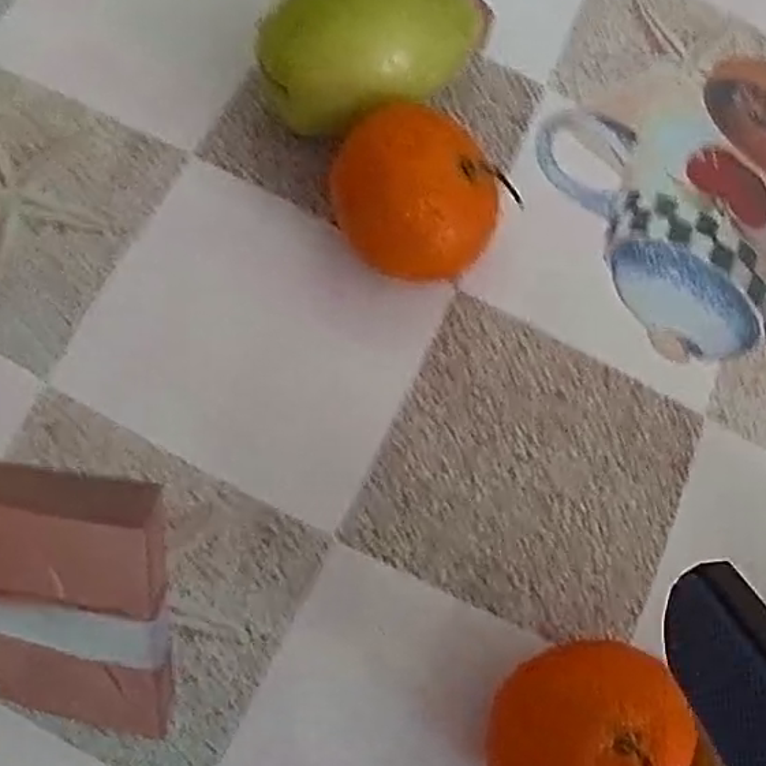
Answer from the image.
Q1. Does the small orange at (x=414, y=195) have a width smaller than 0.078 meters?
A1. Yep

Q2. the move from the green fruit at (x=361, y=34) to the small orange at (x=414, y=195) in camera left/right, up/down, forward/back? Report lengths in m.
A2. right 0.009, then down 0.033, then back 0.006

